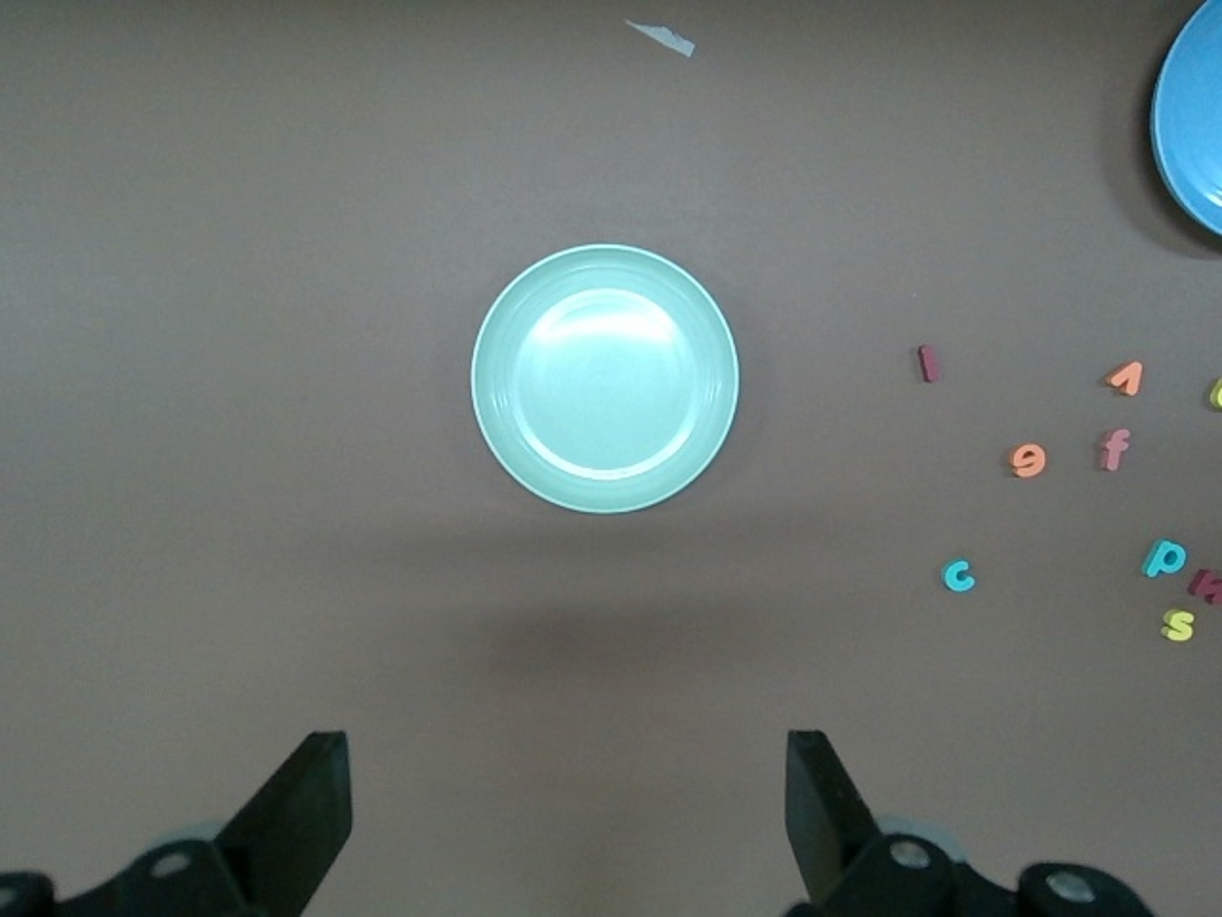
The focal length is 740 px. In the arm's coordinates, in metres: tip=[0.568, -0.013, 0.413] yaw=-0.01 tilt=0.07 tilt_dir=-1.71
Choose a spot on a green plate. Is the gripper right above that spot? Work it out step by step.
Green plate: at (606, 379)
Spot straight below the gripper: (608, 465)
Gap right in the picture ≈ -0.001 m
Gap up in the picture ≈ 0.066 m
Picture right, in the arm's axes = (cos(yaw), sin(yaw)) = (cos(-0.01), sin(-0.01)) = (1.000, -0.010)
Picture up, in the arm's axes = (-sin(yaw), cos(yaw)) = (0.010, 1.000)
Move = gap right × picture right + gap up × picture up = -0.001 × (1.000, -0.010) + 0.066 × (0.010, 1.000) = (0.000, 0.066) m
Target = tip + move = (0.568, -0.013) + (0.000, 0.066) = (0.568, 0.053) m
Distance to move = √(0.000² + 0.066²) = 0.066 m
Lined up (within 0.02 m)? 0.066 ≥ 0.02, so no
